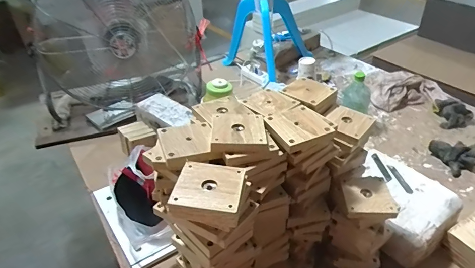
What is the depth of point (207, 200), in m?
0.402
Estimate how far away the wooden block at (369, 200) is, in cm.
58.7
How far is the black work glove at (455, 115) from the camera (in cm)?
109.9
